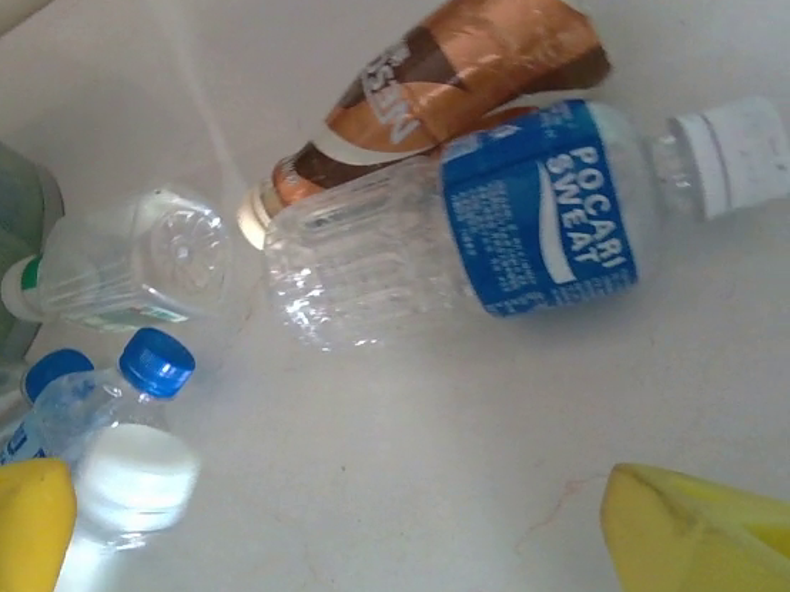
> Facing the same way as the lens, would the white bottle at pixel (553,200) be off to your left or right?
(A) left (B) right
B
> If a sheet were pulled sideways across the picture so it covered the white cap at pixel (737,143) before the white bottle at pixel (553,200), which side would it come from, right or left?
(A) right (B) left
A
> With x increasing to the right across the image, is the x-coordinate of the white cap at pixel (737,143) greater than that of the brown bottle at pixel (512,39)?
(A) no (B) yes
B
